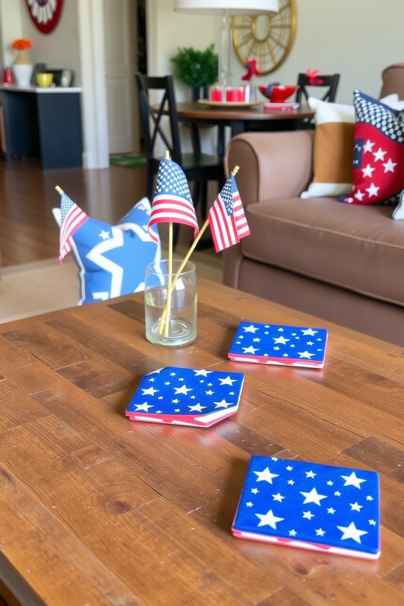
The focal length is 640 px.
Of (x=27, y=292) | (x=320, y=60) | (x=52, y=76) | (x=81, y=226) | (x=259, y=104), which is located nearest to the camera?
(x=81, y=226)

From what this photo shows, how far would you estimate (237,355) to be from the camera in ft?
3.91

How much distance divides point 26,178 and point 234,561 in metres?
5.41

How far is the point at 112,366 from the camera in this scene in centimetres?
118

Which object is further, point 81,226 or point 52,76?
point 52,76

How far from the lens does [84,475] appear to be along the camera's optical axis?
856 mm

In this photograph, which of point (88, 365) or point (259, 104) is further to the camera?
point (259, 104)

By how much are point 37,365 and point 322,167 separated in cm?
154

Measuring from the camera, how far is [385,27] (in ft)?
14.1

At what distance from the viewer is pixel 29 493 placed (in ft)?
2.69

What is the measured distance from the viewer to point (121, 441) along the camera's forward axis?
940 mm

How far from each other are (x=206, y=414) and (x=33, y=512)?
298mm

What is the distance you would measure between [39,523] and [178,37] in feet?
18.1

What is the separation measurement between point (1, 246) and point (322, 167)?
1.90 meters

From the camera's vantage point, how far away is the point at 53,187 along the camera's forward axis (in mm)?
5271

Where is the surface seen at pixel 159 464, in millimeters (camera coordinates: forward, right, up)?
(881, -59, -223)

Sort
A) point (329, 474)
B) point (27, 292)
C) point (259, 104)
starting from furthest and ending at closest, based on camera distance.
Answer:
point (259, 104), point (27, 292), point (329, 474)

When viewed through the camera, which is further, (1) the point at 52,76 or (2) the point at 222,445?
(1) the point at 52,76

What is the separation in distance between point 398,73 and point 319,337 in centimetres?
164

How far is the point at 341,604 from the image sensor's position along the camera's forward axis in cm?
64

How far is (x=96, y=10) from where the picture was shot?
5936 mm

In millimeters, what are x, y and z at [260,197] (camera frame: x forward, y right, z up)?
(2327, 214, 386)

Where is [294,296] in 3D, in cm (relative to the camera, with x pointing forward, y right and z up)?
(219, 32, 2)
